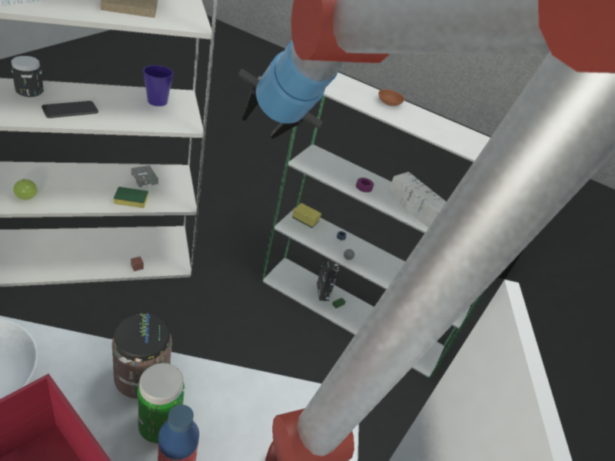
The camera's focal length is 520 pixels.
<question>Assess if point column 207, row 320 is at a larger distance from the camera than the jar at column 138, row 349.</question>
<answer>Yes.</answer>
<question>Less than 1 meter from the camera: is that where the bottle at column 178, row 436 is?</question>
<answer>Yes.</answer>
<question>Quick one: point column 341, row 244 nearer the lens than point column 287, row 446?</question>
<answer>No.</answer>
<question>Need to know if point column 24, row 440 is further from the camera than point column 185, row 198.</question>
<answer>No.</answer>
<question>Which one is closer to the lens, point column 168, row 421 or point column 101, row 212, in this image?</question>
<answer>Point column 168, row 421.</answer>
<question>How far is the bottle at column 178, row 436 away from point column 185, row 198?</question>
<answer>~1.292 meters.</answer>
